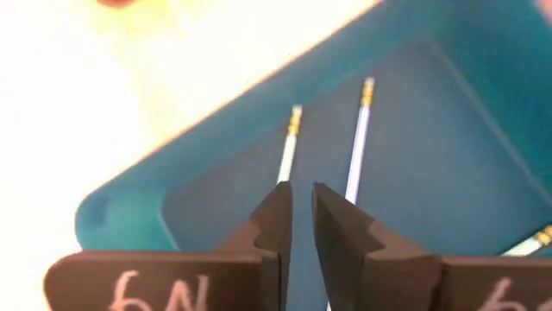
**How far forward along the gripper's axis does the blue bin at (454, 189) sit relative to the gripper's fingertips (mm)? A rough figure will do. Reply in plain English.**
72 millimeters.

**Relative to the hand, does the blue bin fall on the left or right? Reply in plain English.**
Easy: right.

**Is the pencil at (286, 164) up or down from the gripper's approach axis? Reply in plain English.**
It's down.

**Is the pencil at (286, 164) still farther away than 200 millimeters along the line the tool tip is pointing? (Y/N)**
N

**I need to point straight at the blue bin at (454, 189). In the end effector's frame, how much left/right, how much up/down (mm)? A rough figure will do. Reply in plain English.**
Shift 110 millimeters right and 33 millimeters down.

